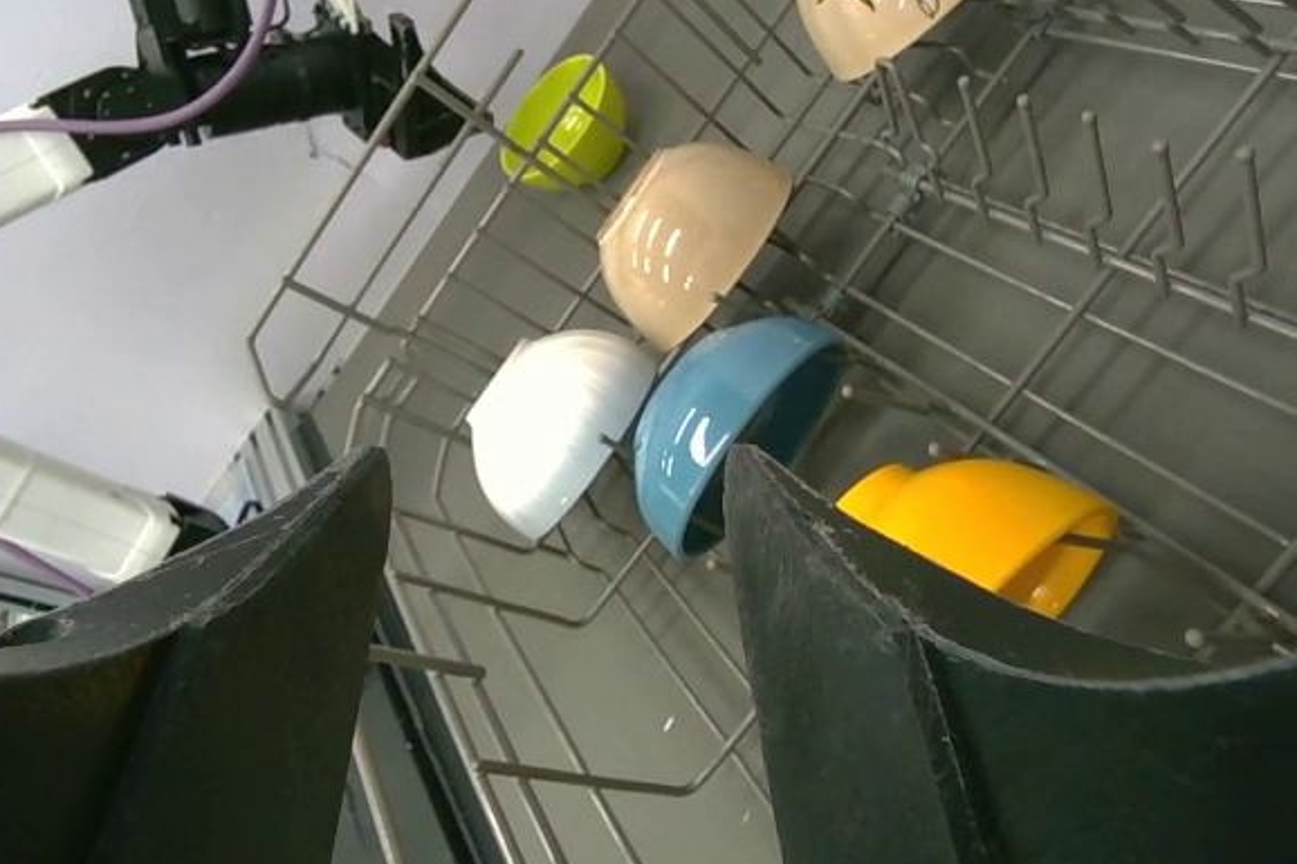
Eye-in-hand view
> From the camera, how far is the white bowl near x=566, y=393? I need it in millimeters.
About 428 millimeters.
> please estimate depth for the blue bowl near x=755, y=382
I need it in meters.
About 0.335 meters.
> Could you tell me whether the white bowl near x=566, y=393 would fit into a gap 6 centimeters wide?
No.
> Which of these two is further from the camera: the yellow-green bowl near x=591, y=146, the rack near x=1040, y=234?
The yellow-green bowl.
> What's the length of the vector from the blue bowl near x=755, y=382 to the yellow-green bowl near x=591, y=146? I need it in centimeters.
About 37.1 centimeters.
